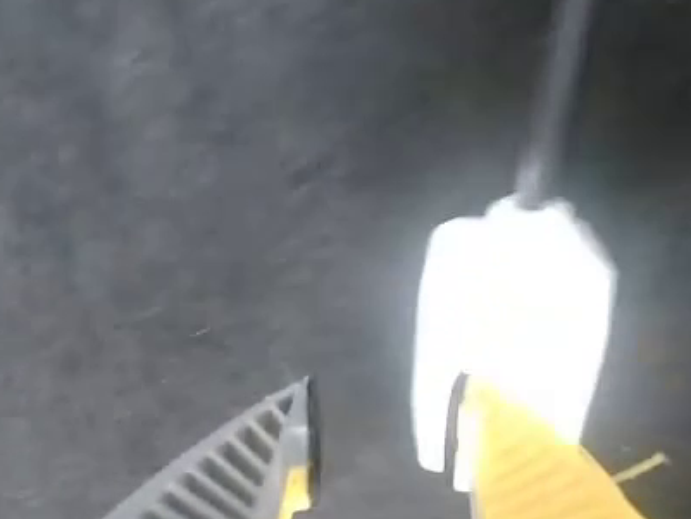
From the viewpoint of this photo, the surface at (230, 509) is 9.7 centimetres away.
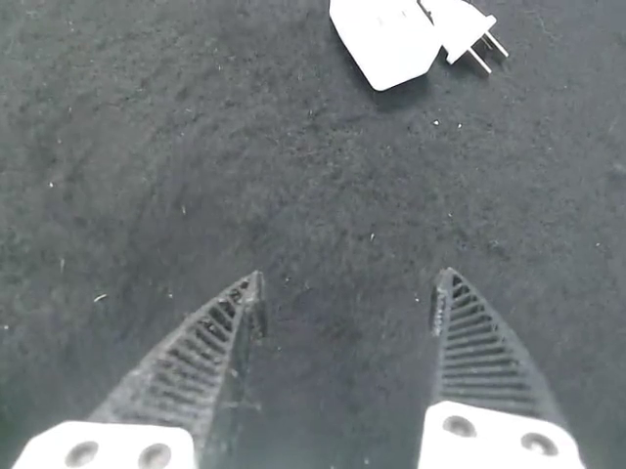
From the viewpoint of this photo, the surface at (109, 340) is 15.4 centimetres away.
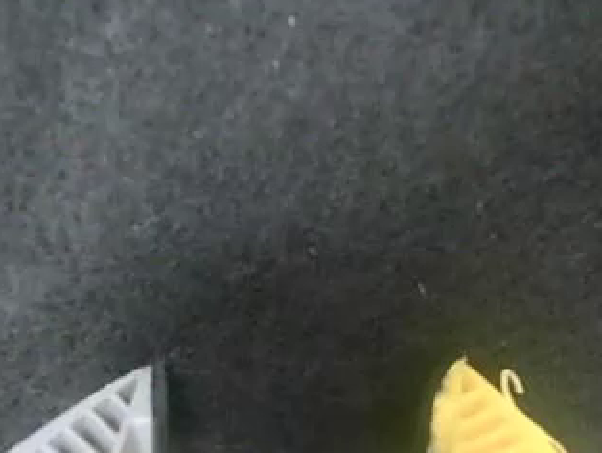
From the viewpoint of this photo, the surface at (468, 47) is 10.5 centimetres away.
